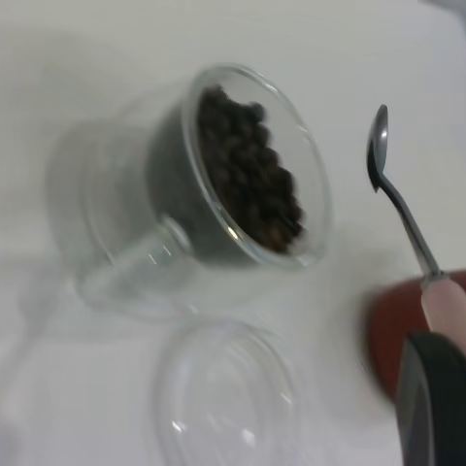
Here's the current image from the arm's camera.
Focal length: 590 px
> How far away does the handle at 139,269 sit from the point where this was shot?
It's 276 millimetres away.
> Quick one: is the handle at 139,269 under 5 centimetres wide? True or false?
True.
